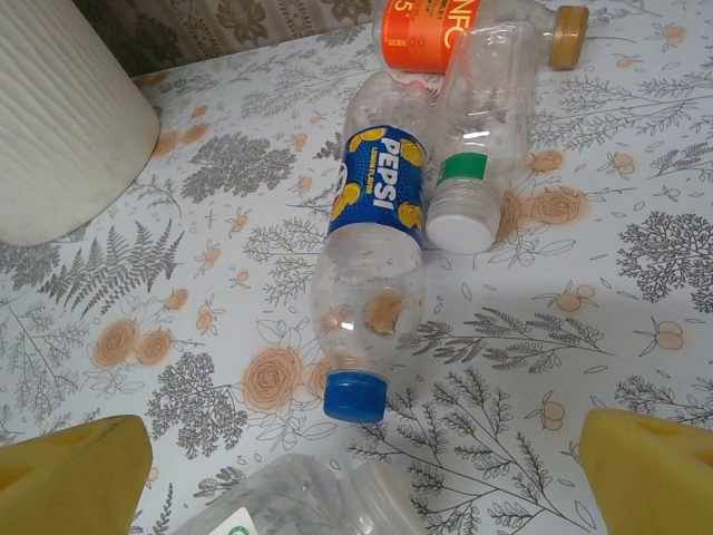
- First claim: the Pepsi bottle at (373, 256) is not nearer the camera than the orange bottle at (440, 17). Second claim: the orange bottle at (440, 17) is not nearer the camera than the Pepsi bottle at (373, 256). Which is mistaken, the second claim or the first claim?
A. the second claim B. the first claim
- B.
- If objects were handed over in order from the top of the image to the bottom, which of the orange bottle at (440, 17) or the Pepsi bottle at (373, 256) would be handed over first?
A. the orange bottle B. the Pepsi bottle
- A.
